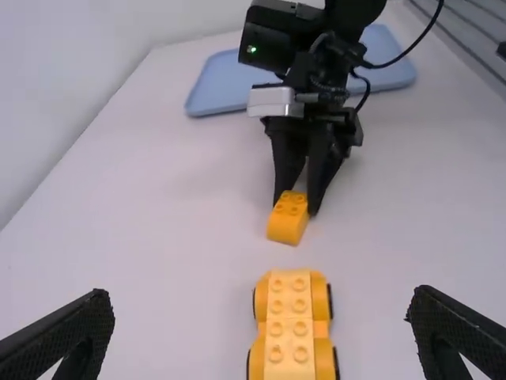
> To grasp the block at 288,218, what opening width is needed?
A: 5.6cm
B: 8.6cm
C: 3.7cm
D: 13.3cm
C
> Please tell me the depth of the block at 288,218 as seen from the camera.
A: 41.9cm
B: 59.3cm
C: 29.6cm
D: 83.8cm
C
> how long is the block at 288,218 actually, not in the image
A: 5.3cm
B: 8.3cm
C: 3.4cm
A
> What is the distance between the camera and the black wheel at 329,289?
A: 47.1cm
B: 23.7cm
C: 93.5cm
B
